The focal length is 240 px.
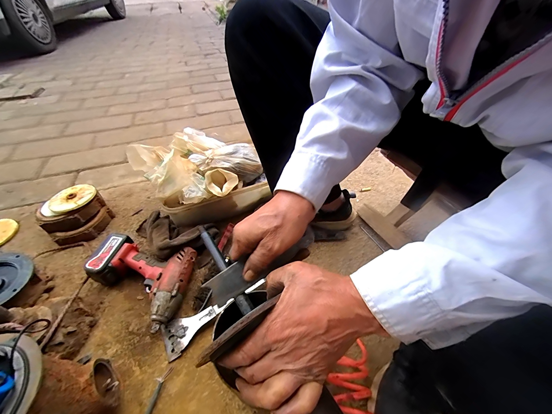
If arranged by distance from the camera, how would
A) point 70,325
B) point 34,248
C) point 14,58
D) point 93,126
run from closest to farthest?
1. point 70,325
2. point 34,248
3. point 93,126
4. point 14,58

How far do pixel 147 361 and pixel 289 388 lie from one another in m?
0.365

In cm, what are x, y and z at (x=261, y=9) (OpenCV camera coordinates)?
(-2.0, -27.5, 32.7)

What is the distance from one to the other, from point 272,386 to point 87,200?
653mm

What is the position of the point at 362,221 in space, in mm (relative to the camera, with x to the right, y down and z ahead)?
(240, 41, 651)

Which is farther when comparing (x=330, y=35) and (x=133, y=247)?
(x=133, y=247)

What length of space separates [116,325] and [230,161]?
436 mm

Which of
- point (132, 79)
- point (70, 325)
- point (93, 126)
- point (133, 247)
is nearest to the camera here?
point (70, 325)

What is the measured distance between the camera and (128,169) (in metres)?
0.806

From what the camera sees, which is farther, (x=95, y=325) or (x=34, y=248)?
(x=34, y=248)

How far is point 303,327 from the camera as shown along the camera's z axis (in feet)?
0.704

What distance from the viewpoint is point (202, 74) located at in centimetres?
144.9

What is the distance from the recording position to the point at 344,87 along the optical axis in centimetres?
29.0

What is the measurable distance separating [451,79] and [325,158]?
12.4 cm

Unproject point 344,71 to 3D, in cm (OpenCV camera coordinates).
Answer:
(8.2, -16.2, 28.3)

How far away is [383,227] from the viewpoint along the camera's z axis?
0.603 m

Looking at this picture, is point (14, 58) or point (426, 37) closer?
point (426, 37)

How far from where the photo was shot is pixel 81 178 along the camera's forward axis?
796mm

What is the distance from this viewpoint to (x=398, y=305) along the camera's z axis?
199mm

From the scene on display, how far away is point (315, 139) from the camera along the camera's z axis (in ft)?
0.885

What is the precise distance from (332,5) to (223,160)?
0.414 m

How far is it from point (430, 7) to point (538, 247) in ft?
0.633

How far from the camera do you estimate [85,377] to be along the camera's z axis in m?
0.348
